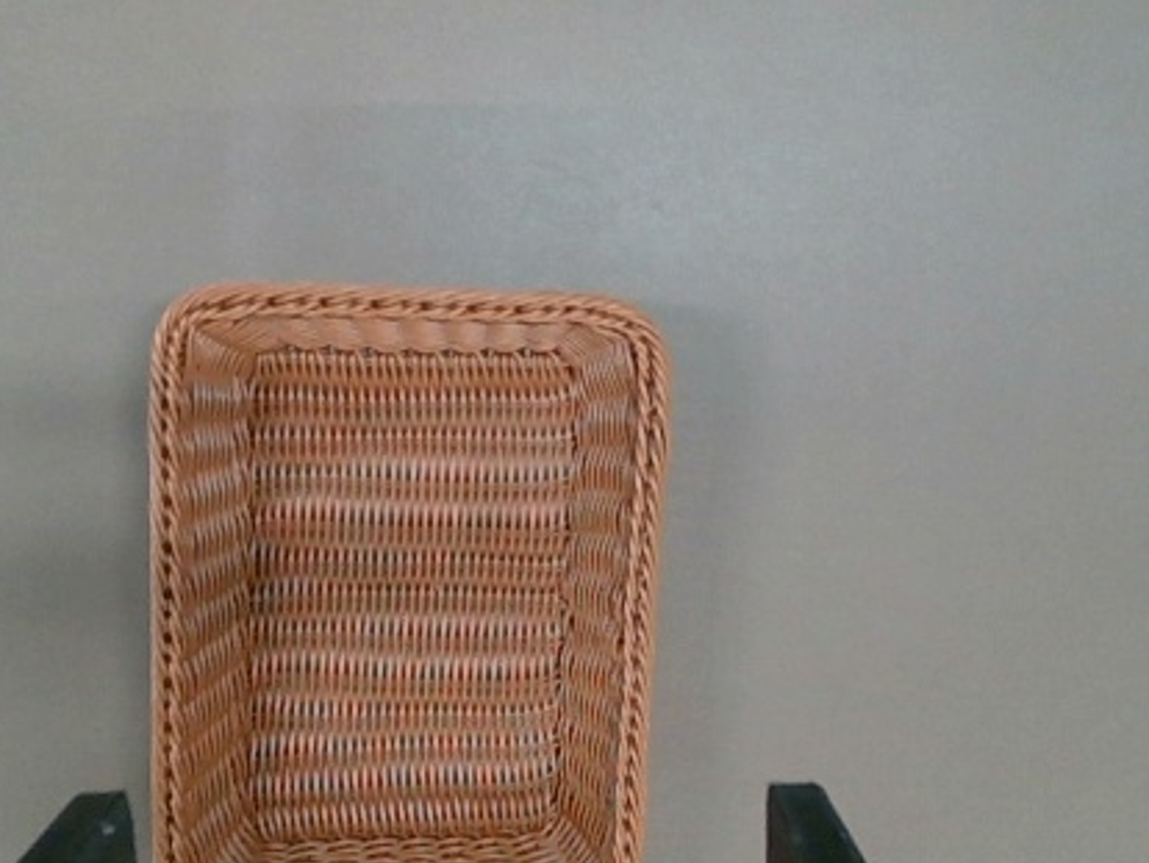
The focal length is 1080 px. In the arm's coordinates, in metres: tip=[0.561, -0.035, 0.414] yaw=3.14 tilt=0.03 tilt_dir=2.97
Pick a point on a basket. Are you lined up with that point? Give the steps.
Basket: at (409, 622)
Spot straight below the gripper: (470, 434)
Gap right in the picture ≈ -0.035 m
Gap up in the picture ≈ -0.102 m
Picture right, in the arm's axes = (cos(yaw), sin(yaw)) = (cos(3.14), sin(3.14)) = (-1.000, 0.002)
Picture up, in the arm's axes = (-sin(yaw), cos(yaw)) = (-0.002, -1.000)
Move = gap right × picture right + gap up × picture up = -0.035 × (-1.000, 0.002) + (-0.102) × (-0.002, -1.000) = (0.035, 0.102) m
Goal = tip + move = (0.561, -0.035) + (0.035, 0.102) = (0.596, 0.067) m
Length of the move = √(0.035² + 0.102²) = 0.108 m
Lined up (within 0.02 m)? 0.108 ≥ 0.02, so no
